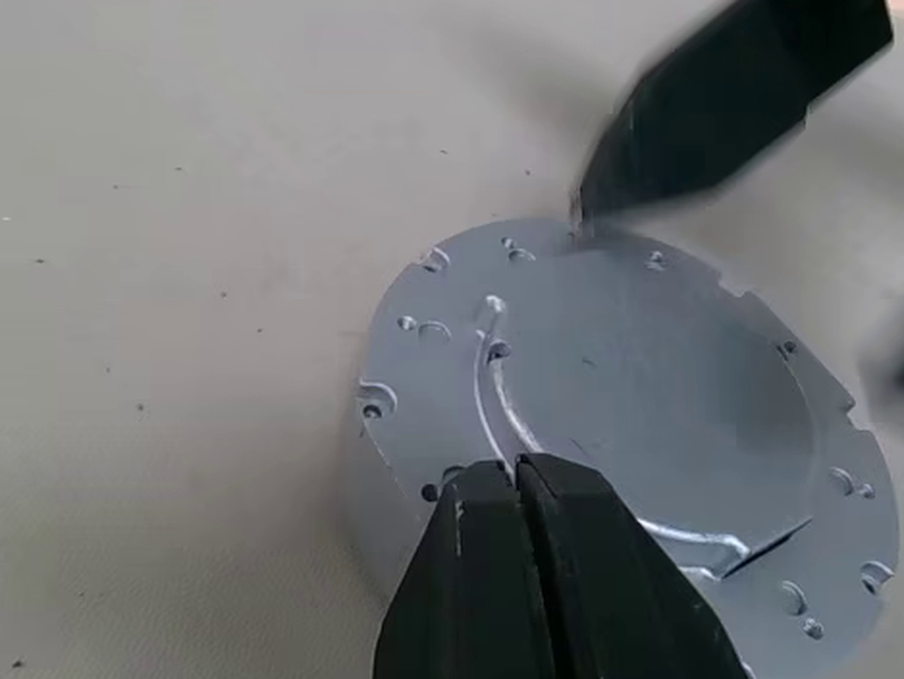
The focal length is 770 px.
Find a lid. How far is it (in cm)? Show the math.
Position in the image: (629, 431)
Edge pixels: (358, 370), (896, 522)
Size in the image = sqrt((896 - 358)^2 + (522 - 370)^2) = 559 px
Physical size ≈ 10.0 cm
Depth = focal length * physical size / size in the image = 770 * 10.0 / 559 = 13.8 cm
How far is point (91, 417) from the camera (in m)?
0.134
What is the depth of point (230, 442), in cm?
14.1
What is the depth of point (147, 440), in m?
0.135
